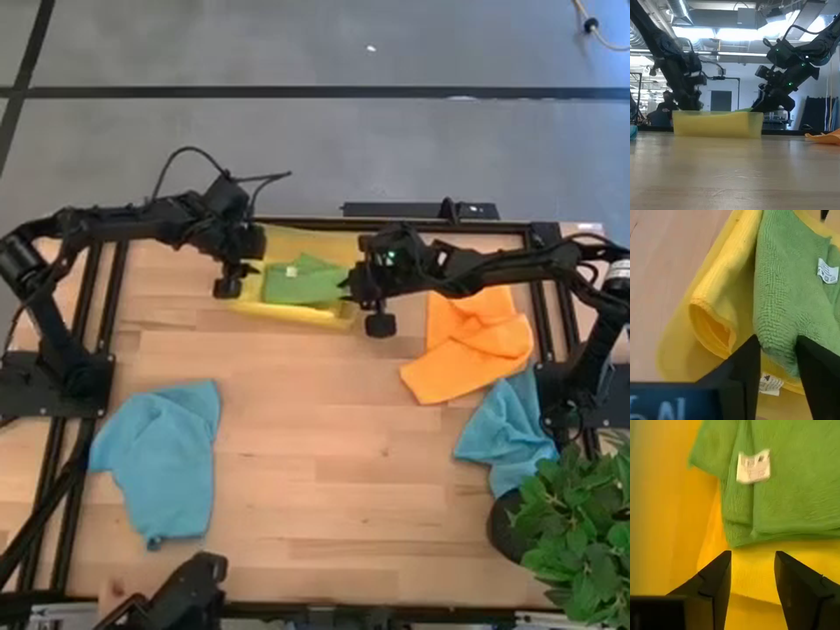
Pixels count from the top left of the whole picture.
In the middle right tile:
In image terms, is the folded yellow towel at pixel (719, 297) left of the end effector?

yes

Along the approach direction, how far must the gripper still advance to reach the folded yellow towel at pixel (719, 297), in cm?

0.8

